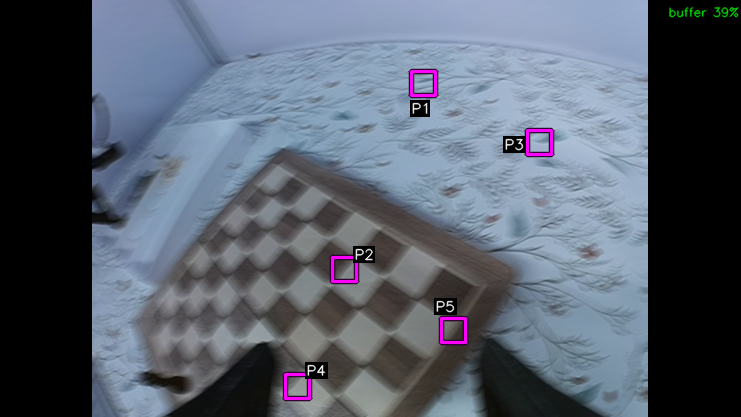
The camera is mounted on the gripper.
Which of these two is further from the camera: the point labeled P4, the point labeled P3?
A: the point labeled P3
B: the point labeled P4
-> A
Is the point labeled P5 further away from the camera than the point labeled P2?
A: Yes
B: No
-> B
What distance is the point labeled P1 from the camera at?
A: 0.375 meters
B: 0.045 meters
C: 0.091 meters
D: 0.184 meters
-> A
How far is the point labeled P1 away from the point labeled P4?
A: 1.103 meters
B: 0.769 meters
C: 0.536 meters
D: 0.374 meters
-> D
